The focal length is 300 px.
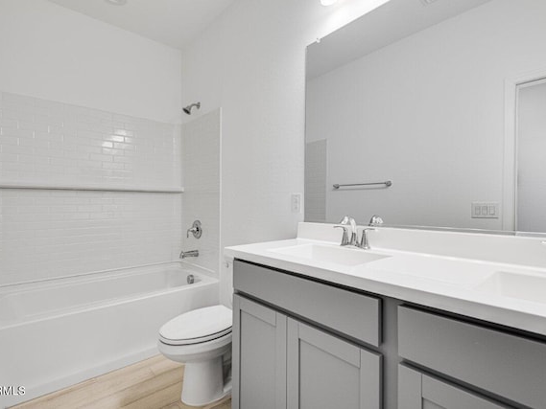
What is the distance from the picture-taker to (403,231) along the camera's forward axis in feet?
4.39

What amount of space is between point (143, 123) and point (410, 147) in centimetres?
235

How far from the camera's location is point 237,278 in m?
1.32

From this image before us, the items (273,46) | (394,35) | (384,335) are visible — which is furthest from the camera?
(273,46)

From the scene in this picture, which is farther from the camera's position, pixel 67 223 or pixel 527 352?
pixel 67 223

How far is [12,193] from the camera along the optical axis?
207 centimetres

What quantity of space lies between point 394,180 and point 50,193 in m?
2.44

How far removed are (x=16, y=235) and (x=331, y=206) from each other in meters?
2.23

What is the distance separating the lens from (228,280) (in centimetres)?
229

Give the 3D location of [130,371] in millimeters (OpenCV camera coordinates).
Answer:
(-926, 1080, 1879)

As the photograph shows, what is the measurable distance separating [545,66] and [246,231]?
5.60ft

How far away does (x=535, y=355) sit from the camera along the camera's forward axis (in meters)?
0.58

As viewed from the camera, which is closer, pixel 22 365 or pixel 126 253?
pixel 22 365

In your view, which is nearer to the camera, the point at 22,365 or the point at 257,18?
the point at 22,365

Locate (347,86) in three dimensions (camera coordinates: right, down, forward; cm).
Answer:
(40, -63, 160)

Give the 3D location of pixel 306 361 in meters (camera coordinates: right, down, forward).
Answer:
(0.11, 0.53, 1.01)

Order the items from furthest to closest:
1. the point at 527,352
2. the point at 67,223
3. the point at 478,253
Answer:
the point at 67,223
the point at 478,253
the point at 527,352

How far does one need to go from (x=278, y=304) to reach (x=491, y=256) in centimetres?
79

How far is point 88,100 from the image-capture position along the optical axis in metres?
2.40

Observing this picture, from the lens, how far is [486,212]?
1147 millimetres

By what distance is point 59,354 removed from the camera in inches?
67.2

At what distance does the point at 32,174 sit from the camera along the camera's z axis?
2151 millimetres

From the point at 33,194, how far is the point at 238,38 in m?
1.93
